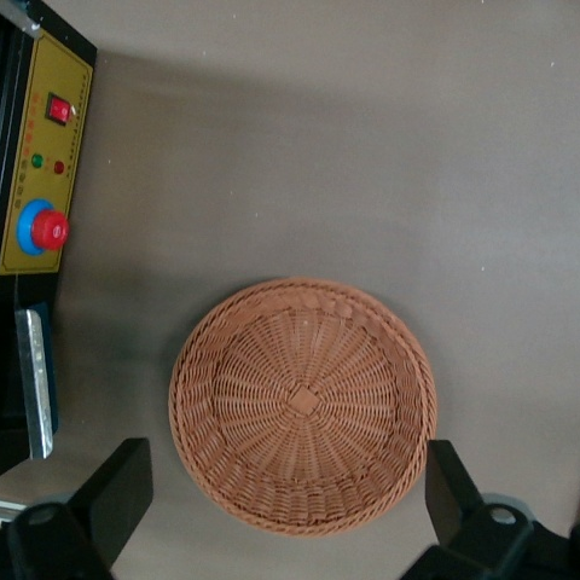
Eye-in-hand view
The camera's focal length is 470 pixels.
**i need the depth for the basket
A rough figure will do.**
21 in

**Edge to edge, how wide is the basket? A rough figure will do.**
12 in

